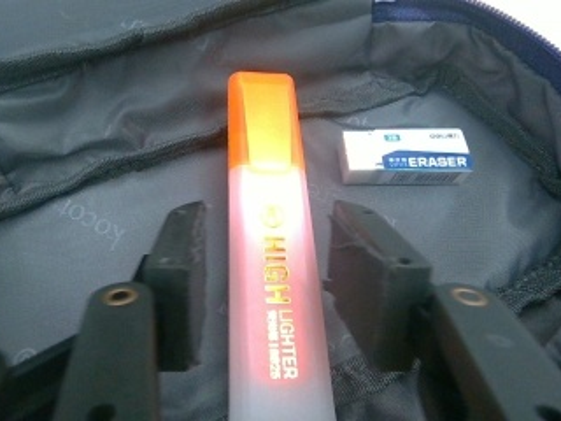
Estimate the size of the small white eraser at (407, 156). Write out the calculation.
True size ≈ 4.4 cm
Endpoints: (340, 156), (470, 156)
Size in the image = 470 − 340 = 130 px
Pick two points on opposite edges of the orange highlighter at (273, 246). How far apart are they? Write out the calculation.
True size ≈ 2.3 cm
Endpoints: (230, 246), (313, 246)
Size in the image = 313 − 230 = 83 px
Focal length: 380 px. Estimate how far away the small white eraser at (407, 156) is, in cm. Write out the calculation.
Depth = focal length × true size / size in the image = 380 × 4.4 / 130 = 12.9 cm
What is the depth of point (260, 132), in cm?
12.0
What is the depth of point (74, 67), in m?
0.130
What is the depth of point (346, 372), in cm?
10.5
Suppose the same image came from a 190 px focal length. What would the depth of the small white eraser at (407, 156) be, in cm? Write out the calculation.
Depth = focal length × true size / size in the image = 190 × 4.4 / 130 = 6.4 cm
